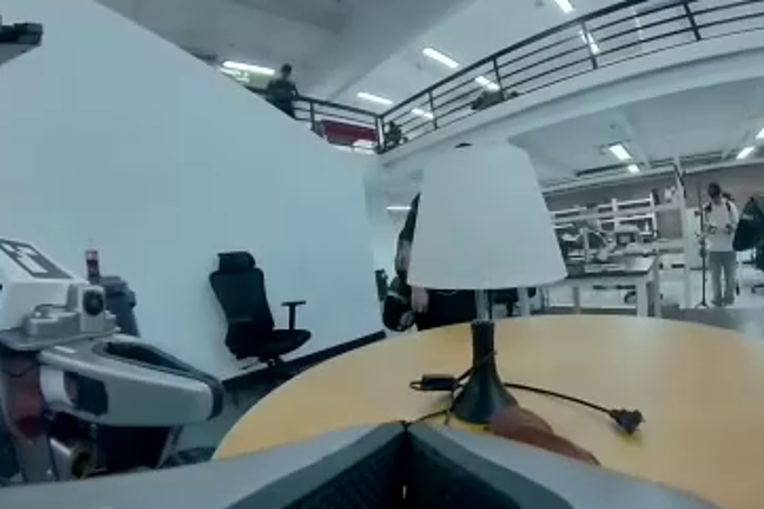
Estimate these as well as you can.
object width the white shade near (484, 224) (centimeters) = 15.7
